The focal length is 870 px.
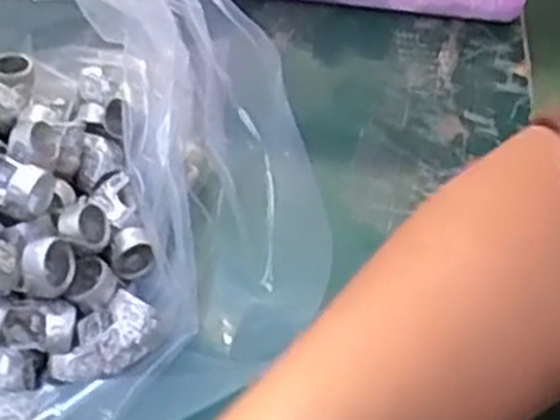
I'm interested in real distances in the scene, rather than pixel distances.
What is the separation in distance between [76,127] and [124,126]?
0.024 m

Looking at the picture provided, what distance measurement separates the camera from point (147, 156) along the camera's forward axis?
1.369 ft

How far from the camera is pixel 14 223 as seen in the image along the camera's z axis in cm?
40.2

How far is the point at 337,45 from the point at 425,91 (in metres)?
0.071

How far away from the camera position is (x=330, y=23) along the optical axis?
56.2cm

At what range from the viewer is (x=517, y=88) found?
0.501 meters

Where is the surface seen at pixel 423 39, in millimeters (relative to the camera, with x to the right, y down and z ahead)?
(91, -108, 540)

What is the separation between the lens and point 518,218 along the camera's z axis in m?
0.304

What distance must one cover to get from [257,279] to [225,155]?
6.3 centimetres

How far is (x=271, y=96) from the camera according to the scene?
41.6cm

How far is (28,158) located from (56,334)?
0.082 metres

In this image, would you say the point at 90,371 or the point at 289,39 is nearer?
the point at 90,371

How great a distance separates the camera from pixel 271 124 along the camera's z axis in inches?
16.53

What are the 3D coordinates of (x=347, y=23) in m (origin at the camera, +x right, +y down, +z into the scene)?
(0.044, -0.122, 0.561)

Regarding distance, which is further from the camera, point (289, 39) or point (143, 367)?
point (289, 39)

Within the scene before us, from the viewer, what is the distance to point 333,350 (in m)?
0.276

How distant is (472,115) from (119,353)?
237 mm

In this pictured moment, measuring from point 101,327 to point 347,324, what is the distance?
0.156 meters

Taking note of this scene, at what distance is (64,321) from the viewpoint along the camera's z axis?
1.280 feet

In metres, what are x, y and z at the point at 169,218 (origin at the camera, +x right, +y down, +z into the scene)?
(-0.051, 0.003, 0.412)
